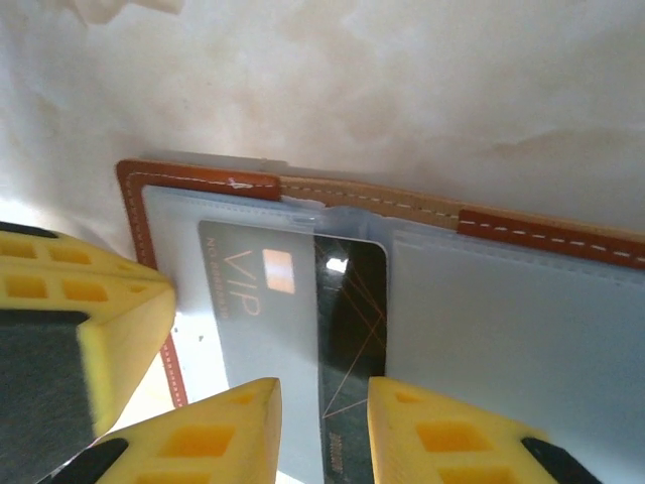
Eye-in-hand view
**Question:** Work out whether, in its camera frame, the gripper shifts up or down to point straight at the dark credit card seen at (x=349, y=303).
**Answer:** Shift up, then it points at the dark credit card seen at (x=349, y=303).

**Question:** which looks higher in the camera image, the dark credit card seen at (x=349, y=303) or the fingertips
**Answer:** The dark credit card seen at (x=349, y=303) is higher in the camera image.

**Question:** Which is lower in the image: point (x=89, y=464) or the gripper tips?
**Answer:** Point (x=89, y=464) is lower in the image.

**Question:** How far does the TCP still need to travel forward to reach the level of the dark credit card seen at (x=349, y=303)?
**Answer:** The dark credit card seen at (x=349, y=303) is 0.012 metres ahead.

